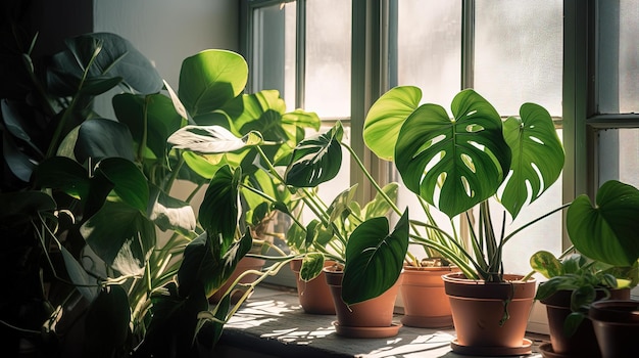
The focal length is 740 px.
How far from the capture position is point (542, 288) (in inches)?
45.7

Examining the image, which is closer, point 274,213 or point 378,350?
point 378,350

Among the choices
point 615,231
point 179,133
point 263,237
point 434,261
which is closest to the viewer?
point 615,231

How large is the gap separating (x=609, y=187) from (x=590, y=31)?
42cm

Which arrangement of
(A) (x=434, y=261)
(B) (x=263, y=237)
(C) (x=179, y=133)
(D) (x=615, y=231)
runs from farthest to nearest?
1. (B) (x=263, y=237)
2. (A) (x=434, y=261)
3. (C) (x=179, y=133)
4. (D) (x=615, y=231)

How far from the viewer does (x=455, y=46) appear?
5.59 feet

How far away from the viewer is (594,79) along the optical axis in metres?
1.44

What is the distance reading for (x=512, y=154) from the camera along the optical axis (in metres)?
1.29

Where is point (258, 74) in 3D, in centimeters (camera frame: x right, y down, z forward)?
(-18, -31, 222)

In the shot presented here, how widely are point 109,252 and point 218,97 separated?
0.48 metres

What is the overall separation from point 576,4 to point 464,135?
460 mm

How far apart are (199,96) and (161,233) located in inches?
19.2

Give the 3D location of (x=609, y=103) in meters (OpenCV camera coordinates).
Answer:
(0.57, -0.15, 1.44)

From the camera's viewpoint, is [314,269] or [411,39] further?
[411,39]

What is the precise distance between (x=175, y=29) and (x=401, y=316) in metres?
1.03

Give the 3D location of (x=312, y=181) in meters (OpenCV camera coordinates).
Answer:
(-0.01, 0.00, 1.27)

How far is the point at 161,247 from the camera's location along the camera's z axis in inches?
79.3

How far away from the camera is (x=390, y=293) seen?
152 cm

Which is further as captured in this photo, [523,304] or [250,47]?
[250,47]

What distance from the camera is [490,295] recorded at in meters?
1.29

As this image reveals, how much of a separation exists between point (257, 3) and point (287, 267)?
783 mm

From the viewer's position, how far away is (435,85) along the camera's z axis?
1756 millimetres

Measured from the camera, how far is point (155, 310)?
145 cm
